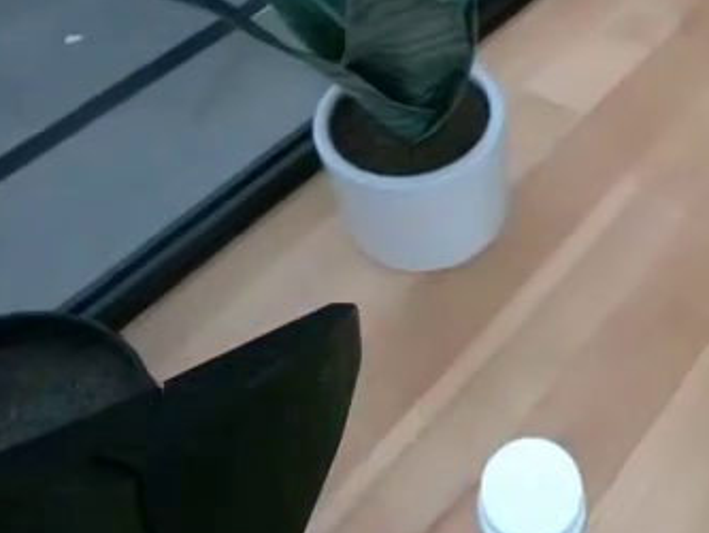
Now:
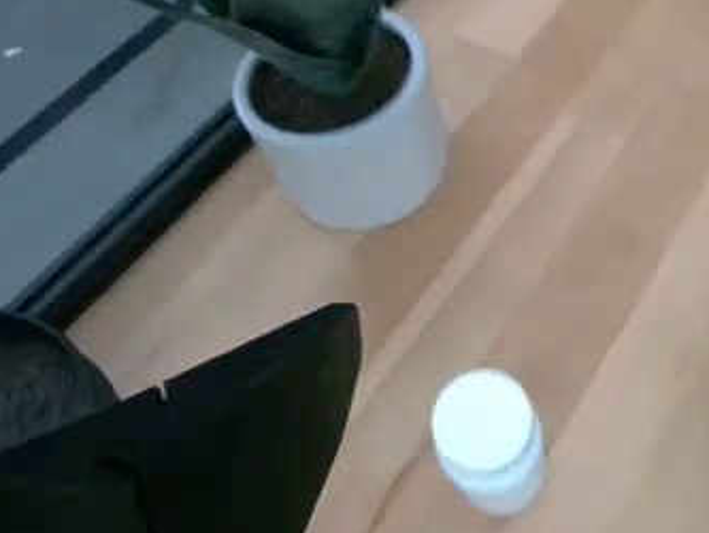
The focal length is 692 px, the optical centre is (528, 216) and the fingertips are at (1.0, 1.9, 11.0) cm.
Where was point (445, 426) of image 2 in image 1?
[493, 489]
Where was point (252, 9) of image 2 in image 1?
[360, 57]
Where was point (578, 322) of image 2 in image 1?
[624, 394]
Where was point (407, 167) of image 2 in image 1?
[472, 218]
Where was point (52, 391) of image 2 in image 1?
[111, 399]
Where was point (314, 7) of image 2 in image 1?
[415, 59]
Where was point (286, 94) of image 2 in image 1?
[364, 132]
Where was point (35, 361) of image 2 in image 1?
[99, 368]
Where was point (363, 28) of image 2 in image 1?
[452, 81]
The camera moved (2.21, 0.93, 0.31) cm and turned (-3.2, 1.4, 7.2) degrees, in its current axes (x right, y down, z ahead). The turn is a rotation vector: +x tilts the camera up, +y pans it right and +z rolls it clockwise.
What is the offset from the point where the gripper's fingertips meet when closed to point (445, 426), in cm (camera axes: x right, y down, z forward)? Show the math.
Same point in image 1: (493, 489)
Lens distortion: small
Corrected for the turn = (493, 489) rotated by (3.2, -1.4, -7.2) degrees = (508, 449)
Shift in x = 508 − 445 = 63 px
Pixels from centre = 508 − 528 = -20 px
Depth = (focal length × move right − pixels from centre × move ahead) ÷ shift = (692 × 2.21 − (-20) × 0.31) ÷ 63 = (1529.32 − (-6.2)) ÷ 63 = 1535.52 ÷ 63 = 24.4 cm
Right of the camera = (x − centre x) × depth ÷ focal length = (445 − 528) × 24.4 ÷ 692 = -2.9 cm
Down from the camera = (y − centre y) × depth ÷ focal length = (426 − 216) × 24.4 ÷ 692 = 7.4 cm
From the fingertips = (right, down, depth) − fingertips = (-2.9, 7.4, 24.4) − (1.0, 1.9, 11.0) = (-3.9, 5.5, 13.4) cm
Between the fingers? no
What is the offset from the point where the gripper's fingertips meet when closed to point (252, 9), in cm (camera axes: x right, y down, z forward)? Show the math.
Same point in image 1: (360, 57)
Lens distortion: small
Corrected for the turn = (360, 57) rotated by (3.2, -1.4, -7.2) degrees = (318, 39)
Shift in x = 318 − 252 = 66 px
Pixels from centre = 318 − 528 = -210 px
Depth = (focal length × move right − pixels from centre × move ahead) ÷ shift = (692 × 2.21 − (-210) × 0.31) ÷ 66 = (1529.32 − (-65.1)) ÷ 66 = 1594.42 ÷ 66 = 24.2 cm
Right of the camera = (x − centre x) × depth ÷ focal length = (252 − 528) × 24.2 ÷ 692 = -9.7 cm
Down from the camera = (y − centre y) × depth ÷ focal length = (9 − 216) × 24.2 ÷ 692 = -7.2 cm
From the fingertips = (right, down, depth) − fingertips = (-9.7, -7.2, 24.2) − (1.0, 1.9, 11.0) = (-10.7, -9.1, 13.2) cm
Between the fingers? no
